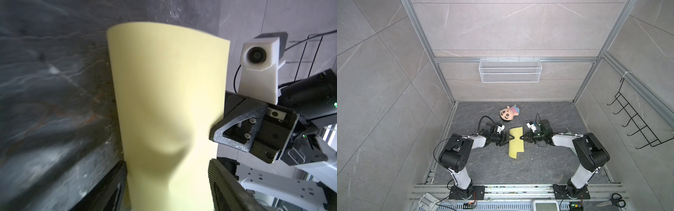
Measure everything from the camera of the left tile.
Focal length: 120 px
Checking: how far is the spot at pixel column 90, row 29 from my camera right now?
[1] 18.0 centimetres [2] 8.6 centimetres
2
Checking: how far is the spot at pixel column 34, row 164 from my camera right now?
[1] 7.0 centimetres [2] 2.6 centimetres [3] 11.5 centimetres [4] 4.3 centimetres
1
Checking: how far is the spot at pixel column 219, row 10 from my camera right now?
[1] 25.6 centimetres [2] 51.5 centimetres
2
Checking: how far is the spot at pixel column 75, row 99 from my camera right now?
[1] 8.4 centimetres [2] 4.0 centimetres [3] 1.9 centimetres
1
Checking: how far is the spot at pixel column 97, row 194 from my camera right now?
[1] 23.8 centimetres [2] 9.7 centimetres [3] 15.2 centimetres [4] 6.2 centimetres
4
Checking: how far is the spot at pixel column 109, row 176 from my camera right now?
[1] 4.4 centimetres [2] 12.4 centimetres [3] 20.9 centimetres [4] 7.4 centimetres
4
